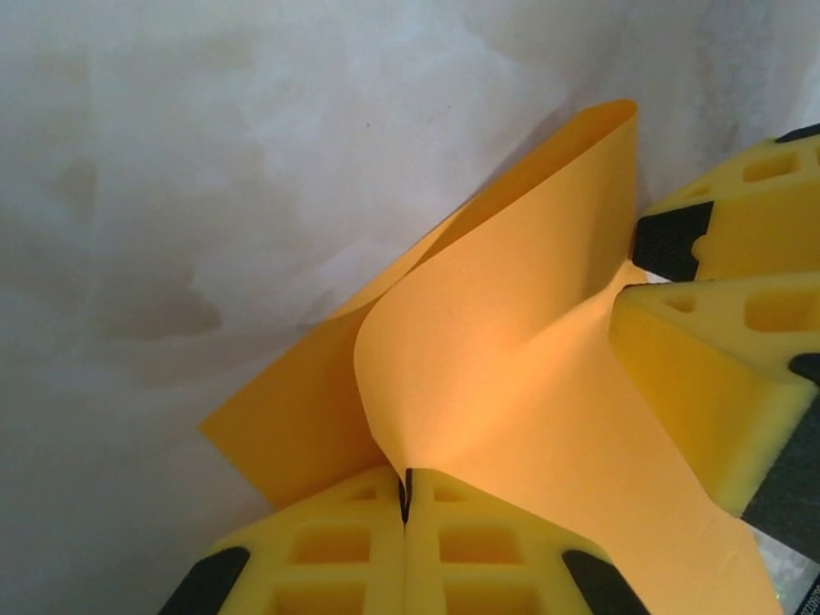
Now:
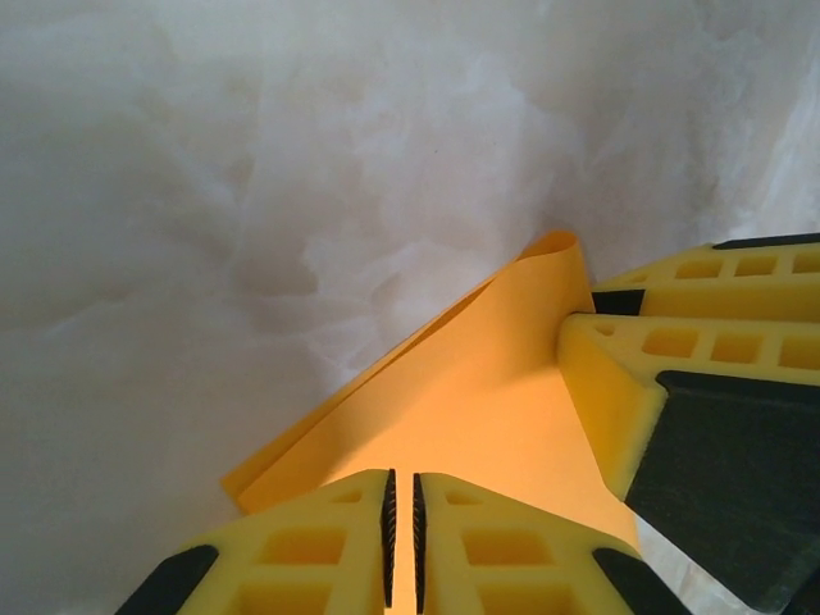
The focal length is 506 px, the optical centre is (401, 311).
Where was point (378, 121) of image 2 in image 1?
[280, 92]
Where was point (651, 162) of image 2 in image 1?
[657, 110]
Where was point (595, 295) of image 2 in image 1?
moved
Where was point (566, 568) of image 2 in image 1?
on the gripper
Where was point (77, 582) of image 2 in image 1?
out of view
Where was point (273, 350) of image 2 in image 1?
[171, 407]
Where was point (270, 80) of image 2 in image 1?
[104, 48]
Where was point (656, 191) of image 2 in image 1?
[665, 145]
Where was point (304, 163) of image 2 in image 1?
[177, 161]
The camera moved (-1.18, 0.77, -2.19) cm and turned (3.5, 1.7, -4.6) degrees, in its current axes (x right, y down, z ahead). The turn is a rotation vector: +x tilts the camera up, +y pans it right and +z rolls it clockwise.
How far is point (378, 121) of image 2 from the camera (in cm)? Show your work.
In image 1: (280, 92)
Lens distortion: small
Without the rotation = (280, 92) rotated by (-3.5, -1.7, 4.6) degrees = (284, 117)
Disparity in x = 284 - 378 = -94 px
Pixels from centre = 284 - 401 = -117 px
Depth = (focal length * move right - pixels from centre * move ahead) / disparity = (506 * (-1.18) - (-117) * (-2.19)) / (-94) = (-597.08 - 256.23) / (-94) = -853.31 / (-94) = 9.1 cm
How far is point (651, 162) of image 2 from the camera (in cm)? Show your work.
In image 1: (657, 110)
Lens distortion: small
Without the rotation = (657, 110) rotated by (-3.5, -1.7, 4.6) degrees = (647, 167)
Disparity in y = 167 - 162 = 5 px, too small to triangulate
Estimated depth ~ 14.5 cm
